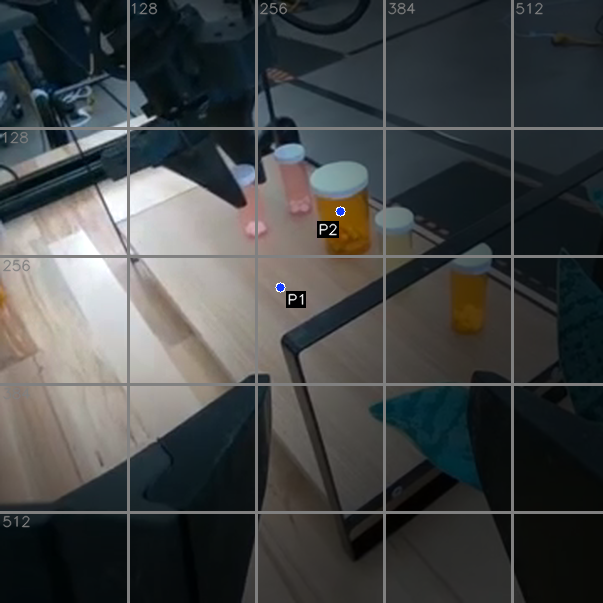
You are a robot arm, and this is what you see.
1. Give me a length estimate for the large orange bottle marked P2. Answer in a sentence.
The longest visible dimension of the large orange bottle marked P2 is 7.6 centimetres.
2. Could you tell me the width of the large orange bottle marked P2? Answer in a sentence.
The real-world width of the large orange bottle marked P2 is close to 3.9 centimetres.
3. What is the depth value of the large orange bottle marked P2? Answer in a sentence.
By my estimate, the large orange bottle marked P2 is 41.9 centimetres from the camera.
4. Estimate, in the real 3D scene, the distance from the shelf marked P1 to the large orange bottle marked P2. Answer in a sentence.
The vector from the shelf marked P1 to the large orange bottle marked P2 has a length of 7.6 centimetres.
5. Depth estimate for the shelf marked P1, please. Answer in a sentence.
The shelf marked P1 has a depth from the camera of 43.5 centimetres.
